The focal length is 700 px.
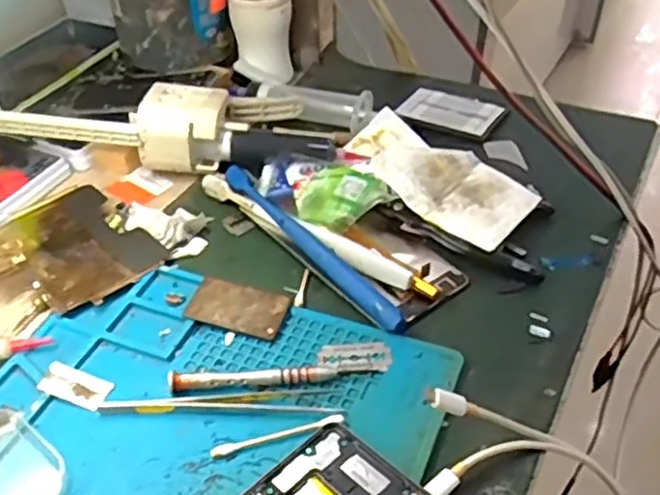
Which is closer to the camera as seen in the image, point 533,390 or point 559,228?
point 533,390

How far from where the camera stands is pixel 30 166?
57.9 centimetres

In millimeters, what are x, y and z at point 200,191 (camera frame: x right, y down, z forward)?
(-99, -42, 533)

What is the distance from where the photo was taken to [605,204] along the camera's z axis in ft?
1.620

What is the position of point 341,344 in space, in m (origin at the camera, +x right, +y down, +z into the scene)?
(0.006, 0.058, 0.412)

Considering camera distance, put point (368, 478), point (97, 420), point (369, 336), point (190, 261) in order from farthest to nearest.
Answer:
1. point (190, 261)
2. point (369, 336)
3. point (97, 420)
4. point (368, 478)

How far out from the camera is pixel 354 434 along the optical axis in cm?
35.8

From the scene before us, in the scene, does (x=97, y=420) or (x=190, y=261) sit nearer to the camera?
(x=97, y=420)

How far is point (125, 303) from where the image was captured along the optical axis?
44.0cm

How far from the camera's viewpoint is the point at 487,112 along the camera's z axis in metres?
0.594

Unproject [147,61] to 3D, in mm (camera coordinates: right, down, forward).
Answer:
(-164, -166, 637)

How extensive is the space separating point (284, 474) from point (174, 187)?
27.6cm

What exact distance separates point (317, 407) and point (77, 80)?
437mm

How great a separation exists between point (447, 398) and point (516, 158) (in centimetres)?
27.3

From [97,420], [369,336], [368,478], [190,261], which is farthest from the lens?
[190,261]

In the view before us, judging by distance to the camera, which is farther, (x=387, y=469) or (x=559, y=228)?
(x=559, y=228)

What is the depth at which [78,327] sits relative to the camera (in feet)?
1.390

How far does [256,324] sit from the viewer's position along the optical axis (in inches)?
16.65

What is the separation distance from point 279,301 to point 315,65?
1.003 ft

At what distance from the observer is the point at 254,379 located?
0.386m

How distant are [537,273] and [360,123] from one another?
20.8 centimetres

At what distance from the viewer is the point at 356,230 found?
0.487 metres

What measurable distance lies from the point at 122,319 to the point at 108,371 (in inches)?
1.64
